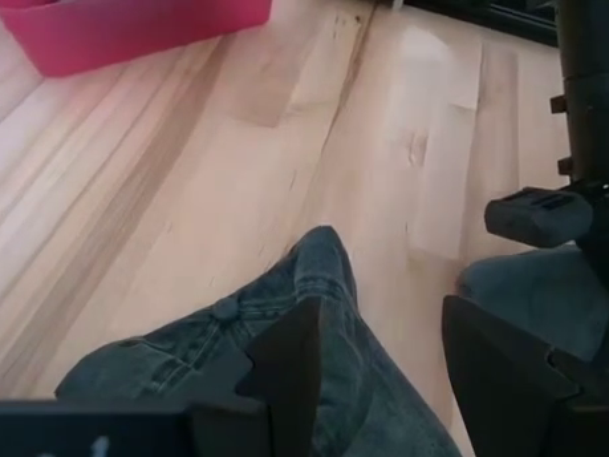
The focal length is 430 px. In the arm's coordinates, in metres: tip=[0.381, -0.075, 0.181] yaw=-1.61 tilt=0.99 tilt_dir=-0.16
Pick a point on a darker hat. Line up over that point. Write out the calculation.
Darker hat: pixel (332, 287)
Spot straight below the gripper: (310, 453)
Error right in the image ≈ 0.003 m
Error up in the image ≈ 0.078 m
Image right, in the arm's axes = (cos(yaw), sin(yaw)) = (cos(-1.61), sin(-1.61)) = (-0.039, -0.999)
Image up, in the arm's axes = (-sin(yaw), cos(yaw)) = (0.999, -0.039)
Move = error right · image right + error up · image up = 0.003 · (-0.039, -0.999) + 0.078 · (0.999, -0.039) = (0.078, -0.006) m
Goal = tip + move = (0.381, -0.075) + (0.078, -0.006) = (0.459, -0.081) m
Distance to move = √(0.078² + (-0.006)²) = 0.078 m
Already lined up (within 0.02 m)? 0.078 ≥ 0.02, so no
